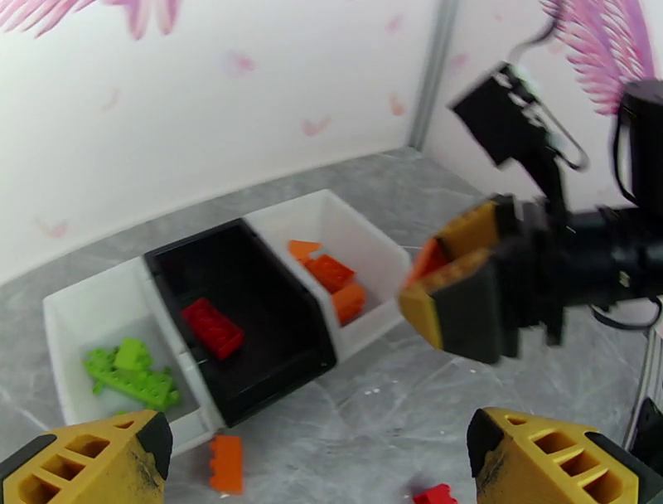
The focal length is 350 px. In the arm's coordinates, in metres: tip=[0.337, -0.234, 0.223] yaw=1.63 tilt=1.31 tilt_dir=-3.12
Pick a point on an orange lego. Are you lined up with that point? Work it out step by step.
Orange lego: at (226, 447)
Spot straight below the gripper: below the picture
Error right in the picture ≈ -0.054 m
Error up in the picture ≈ 0.046 m
Picture right, in the arm's axes = (cos(yaw), sin(yaw)) = (cos(1.63), sin(1.63)) = (-0.059, 0.998)
Picture up, in the arm's axes = (-sin(yaw), cos(yaw)) = (-0.998, -0.059)
Move = error right × picture right + error up × picture up = -0.054 × (-0.059, 0.998) + 0.046 × (-0.998, -0.059) = (-0.043, -0.057) m
New position = tip + move = (0.337, -0.234) + (-0.043, -0.057) = (0.294, -0.291) m
Length of the move = √((-0.043)² + (-0.057)²) = 0.071 m
Lined up (within 0.02 m)? 0.071 ≥ 0.02, so no
